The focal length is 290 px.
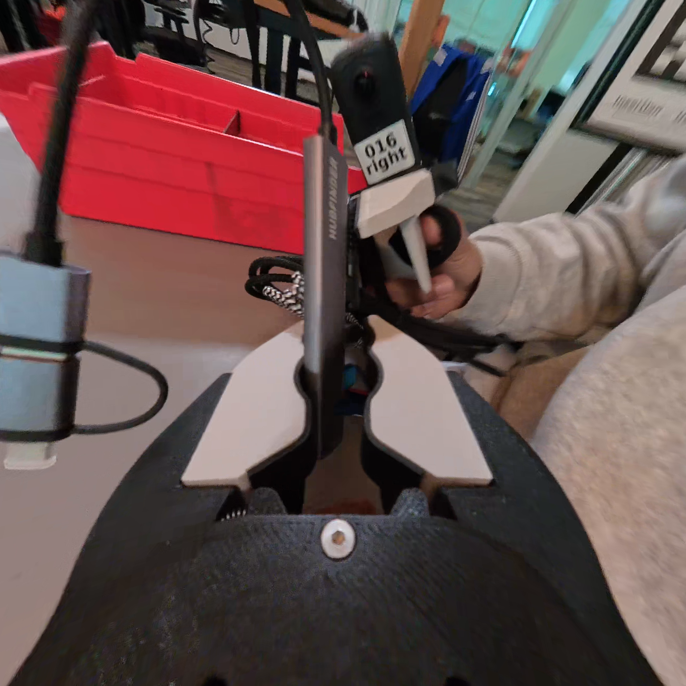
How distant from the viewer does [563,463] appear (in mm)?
190

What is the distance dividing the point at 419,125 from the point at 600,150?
1.370 meters

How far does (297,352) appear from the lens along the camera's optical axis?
10.3 centimetres

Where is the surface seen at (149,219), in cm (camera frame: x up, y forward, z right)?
(12.0, 28.0, -18.8)

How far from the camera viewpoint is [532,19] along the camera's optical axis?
3810 millimetres

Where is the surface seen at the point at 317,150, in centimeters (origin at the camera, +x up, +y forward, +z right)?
(5.8, 8.6, -0.8)

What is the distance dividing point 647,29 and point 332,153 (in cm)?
80.7

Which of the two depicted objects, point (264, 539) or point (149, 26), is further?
point (149, 26)

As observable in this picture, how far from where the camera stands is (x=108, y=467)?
0.495ft

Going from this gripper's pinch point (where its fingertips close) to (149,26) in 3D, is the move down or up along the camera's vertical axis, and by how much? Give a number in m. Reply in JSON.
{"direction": "up", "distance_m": 2.711}

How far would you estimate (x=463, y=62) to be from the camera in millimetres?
1812

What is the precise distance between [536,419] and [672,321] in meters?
0.112

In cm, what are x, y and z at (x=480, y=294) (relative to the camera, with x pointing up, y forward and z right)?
(4.3, 25.5, 12.1)

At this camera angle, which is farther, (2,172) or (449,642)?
(2,172)

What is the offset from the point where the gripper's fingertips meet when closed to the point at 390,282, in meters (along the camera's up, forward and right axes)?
(0.033, 0.056, 0.035)

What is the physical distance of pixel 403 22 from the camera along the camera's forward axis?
13.235ft

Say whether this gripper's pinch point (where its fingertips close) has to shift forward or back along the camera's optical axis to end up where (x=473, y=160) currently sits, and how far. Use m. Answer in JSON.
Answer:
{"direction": "forward", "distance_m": 3.439}

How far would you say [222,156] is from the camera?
9.43 inches

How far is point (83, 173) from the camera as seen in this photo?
9.51 inches

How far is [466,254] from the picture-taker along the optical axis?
0.222 metres

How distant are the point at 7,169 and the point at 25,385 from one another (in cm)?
40.0

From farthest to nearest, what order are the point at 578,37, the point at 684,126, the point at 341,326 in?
the point at 578,37
the point at 684,126
the point at 341,326

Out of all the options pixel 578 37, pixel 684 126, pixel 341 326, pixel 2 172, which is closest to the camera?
pixel 341 326

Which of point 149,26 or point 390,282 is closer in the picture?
point 390,282

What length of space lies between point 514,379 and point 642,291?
14.1 centimetres

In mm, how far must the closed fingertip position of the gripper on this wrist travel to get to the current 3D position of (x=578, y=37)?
5283
